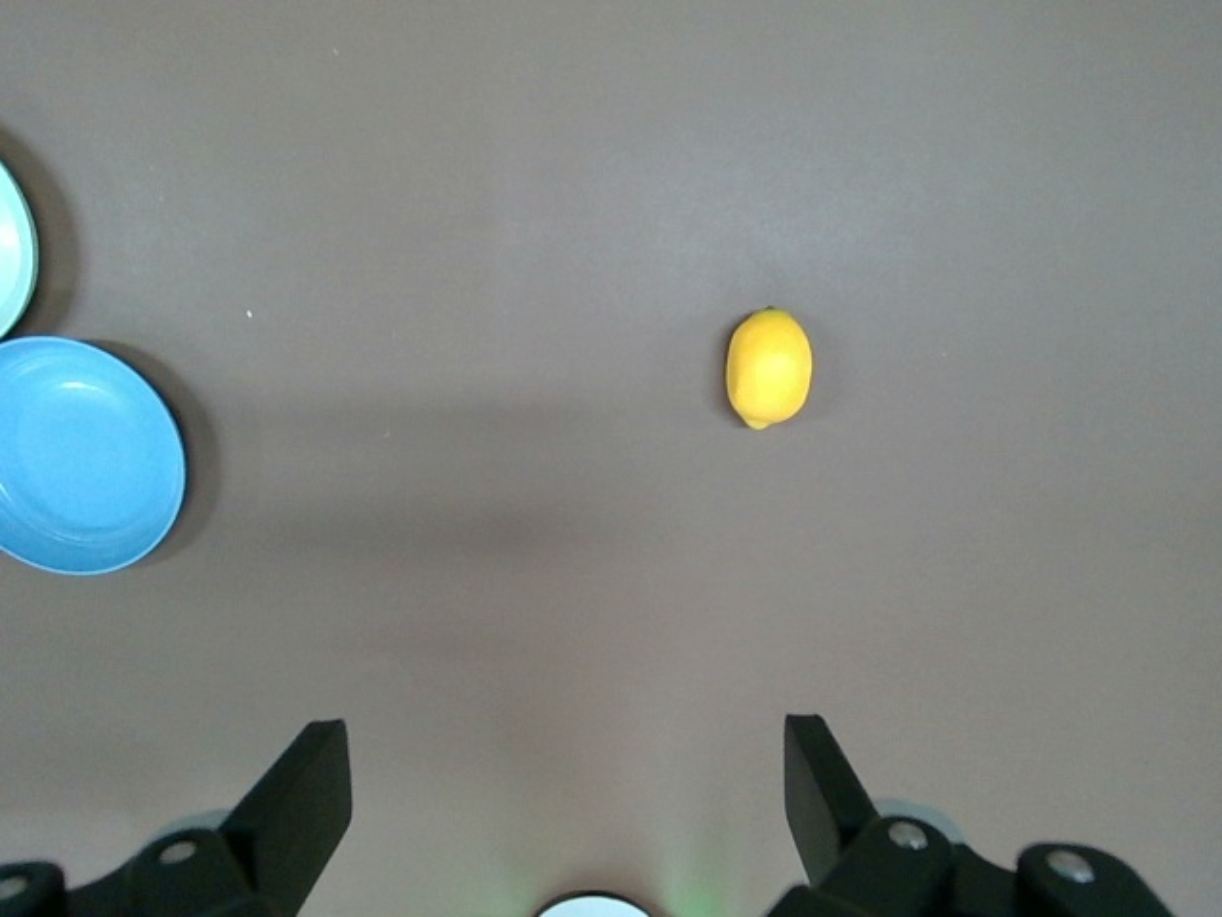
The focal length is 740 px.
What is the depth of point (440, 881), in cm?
70.4
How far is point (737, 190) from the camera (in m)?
0.561
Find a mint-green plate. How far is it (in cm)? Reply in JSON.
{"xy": [12, 249], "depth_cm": 55.7}
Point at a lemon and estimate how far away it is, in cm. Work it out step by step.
Position in the image: (766, 367)
Opposite edges: (769, 308), (769, 426)
Size in the image = 426 − 308 = 118 px
Real size ≈ 8.6 cm
Distance from the camera = focal length × real size ÷ size in the image = 740 × 8.6 ÷ 118 = 53.9 cm
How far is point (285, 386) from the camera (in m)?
0.601
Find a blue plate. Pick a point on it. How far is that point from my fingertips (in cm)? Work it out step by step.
Where the fingertips would meet: pixel (567, 730), depth ≈ 16.4 cm
Blue plate: pixel (77, 455), depth ≈ 60.5 cm
Forward = object depth − fingertip depth = 60.5 − 16.4 = 44.1 cm
Right of the fingertips ≈ -43.4 cm
Down from the fingertips ≈ -6.5 cm
Distance = √(forward² + right² + down²) = √(44.1² + (-43.4)² + (-6.5)²) = 62.2 cm
